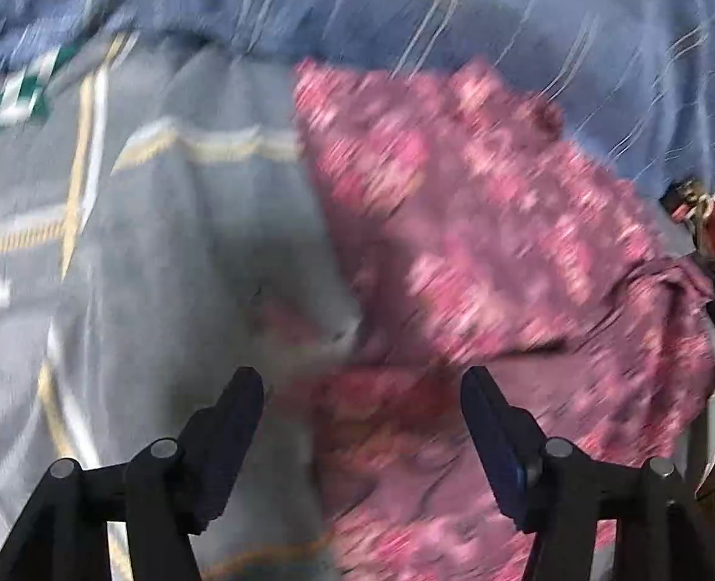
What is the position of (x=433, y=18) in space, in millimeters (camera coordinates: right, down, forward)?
(57, -207, 229)

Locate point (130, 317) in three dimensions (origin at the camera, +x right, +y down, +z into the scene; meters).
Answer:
(-0.097, 0.012, 0.140)

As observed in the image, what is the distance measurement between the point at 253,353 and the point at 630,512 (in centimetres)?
14.6

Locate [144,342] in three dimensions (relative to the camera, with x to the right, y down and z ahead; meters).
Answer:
(-0.088, 0.022, 0.138)

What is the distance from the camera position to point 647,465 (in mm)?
61

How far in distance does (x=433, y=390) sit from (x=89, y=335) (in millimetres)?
162

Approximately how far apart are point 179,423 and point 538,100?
37.7 cm

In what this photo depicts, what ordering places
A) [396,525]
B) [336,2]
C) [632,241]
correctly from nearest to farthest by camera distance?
1. [396,525]
2. [336,2]
3. [632,241]

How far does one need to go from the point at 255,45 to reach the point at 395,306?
0.665 feet

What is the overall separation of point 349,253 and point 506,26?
240 millimetres

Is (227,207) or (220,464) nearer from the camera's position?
(220,464)

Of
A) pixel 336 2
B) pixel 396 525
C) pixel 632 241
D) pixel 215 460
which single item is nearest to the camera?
pixel 215 460

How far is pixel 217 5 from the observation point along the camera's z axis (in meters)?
0.186

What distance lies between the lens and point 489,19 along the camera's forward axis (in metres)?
0.233

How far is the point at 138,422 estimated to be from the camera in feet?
0.420

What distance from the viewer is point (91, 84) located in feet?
0.570

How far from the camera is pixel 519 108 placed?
0.957 ft

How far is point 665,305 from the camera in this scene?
0.924 ft

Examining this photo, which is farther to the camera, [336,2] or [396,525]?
[336,2]

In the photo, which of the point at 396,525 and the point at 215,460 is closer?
the point at 215,460

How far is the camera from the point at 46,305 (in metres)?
0.136

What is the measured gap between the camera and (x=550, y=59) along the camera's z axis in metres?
0.268

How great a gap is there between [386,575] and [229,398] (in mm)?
127
